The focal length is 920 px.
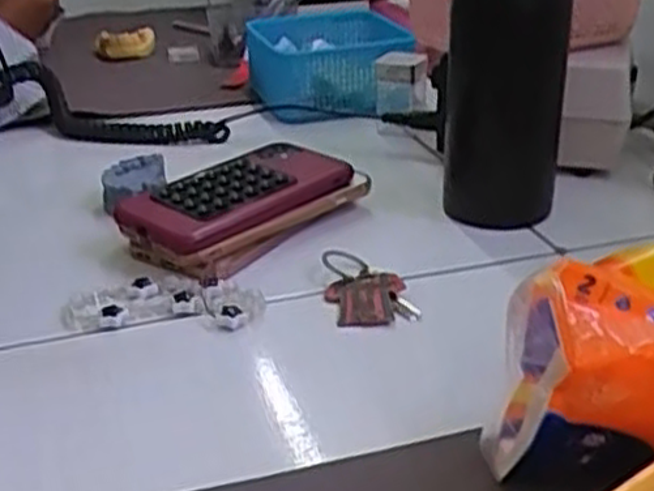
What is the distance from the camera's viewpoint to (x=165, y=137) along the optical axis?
0.765 m

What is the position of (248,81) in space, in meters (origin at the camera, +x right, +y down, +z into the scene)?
(-0.078, -0.163, 0.913)

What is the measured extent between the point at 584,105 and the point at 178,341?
0.989ft

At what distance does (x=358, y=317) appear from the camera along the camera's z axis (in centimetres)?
48.8

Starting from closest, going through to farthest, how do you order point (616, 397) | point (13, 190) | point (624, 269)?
point (616, 397)
point (624, 269)
point (13, 190)

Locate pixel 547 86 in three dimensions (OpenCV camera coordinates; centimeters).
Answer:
(13.4, -9.6, 56.3)

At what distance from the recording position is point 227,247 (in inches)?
21.25

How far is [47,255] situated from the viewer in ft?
2.095

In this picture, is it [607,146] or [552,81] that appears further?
[607,146]

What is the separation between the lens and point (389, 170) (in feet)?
2.427

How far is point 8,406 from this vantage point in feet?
1.564

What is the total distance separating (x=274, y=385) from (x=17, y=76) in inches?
16.67

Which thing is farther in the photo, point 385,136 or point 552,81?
point 385,136

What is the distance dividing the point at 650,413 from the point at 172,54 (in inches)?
31.13

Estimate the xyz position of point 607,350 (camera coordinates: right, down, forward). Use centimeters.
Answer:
(8.8, 3.3, 29.1)

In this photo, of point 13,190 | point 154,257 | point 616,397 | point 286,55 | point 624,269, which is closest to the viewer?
point 616,397

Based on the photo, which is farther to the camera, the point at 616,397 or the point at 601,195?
the point at 601,195

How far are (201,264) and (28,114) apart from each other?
35.3 centimetres

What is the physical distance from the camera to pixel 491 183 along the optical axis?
1.910ft

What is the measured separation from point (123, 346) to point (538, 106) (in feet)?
0.950

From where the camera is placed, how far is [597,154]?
25.11 inches

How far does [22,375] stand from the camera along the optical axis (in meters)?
0.474

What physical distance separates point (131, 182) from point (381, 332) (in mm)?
228
